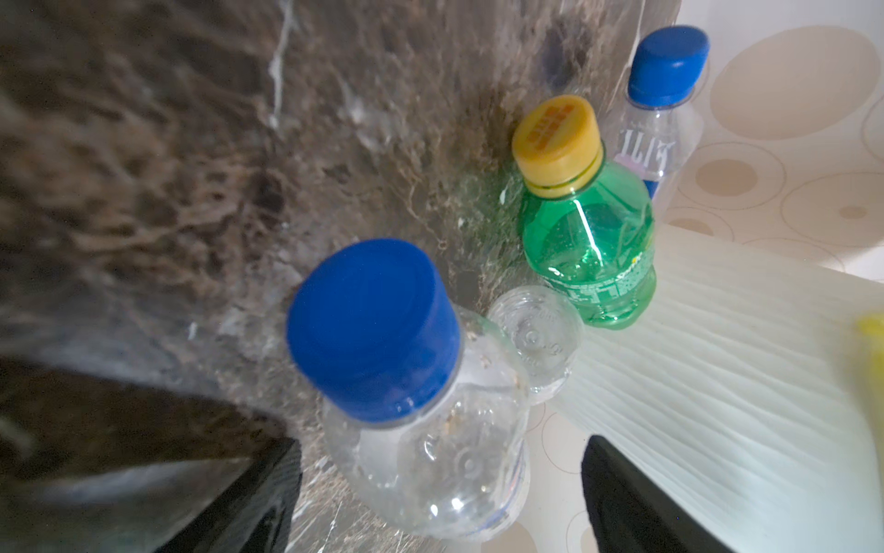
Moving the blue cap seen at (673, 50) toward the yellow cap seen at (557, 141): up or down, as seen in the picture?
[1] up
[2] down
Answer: [2] down
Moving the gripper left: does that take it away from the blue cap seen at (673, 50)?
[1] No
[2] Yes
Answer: [2] Yes
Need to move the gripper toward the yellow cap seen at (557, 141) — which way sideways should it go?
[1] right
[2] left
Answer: [1] right
